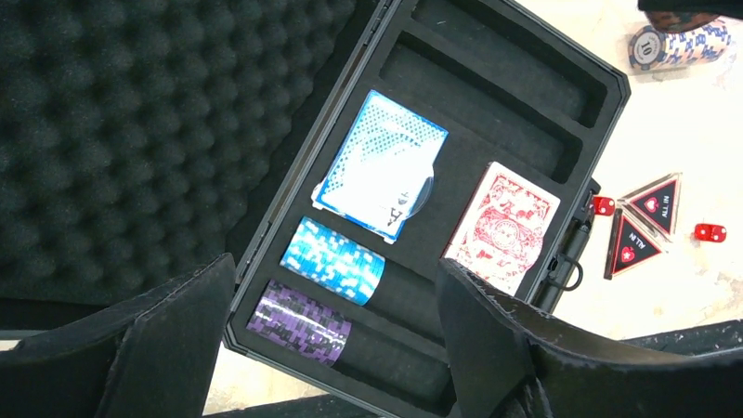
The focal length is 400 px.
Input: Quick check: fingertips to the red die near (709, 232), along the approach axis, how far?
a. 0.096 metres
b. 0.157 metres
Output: b
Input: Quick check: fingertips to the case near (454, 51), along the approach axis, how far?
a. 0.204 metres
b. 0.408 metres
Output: a
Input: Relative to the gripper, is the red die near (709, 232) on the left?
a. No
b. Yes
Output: a
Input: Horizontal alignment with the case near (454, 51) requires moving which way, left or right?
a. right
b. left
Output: a
